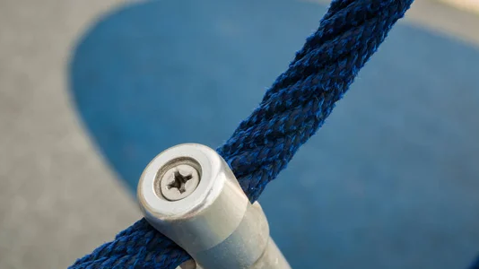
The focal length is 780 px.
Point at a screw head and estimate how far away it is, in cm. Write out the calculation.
Location: (179, 182)
Endpoints: (162, 195), (196, 169)
Span in the image = sqrt((196 - 162)^2 + (195 - 169)^2) = 43 px
Actual span ≈ 1.2 cm
Depth = focal length * actual span / span in the image = 780 * 1.2 / 43 = 21.8 cm
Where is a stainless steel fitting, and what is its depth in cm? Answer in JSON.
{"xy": [221, 235], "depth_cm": 21.6}
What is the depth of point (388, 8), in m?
0.230
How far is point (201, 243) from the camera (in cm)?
21.5
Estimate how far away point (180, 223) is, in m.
0.209
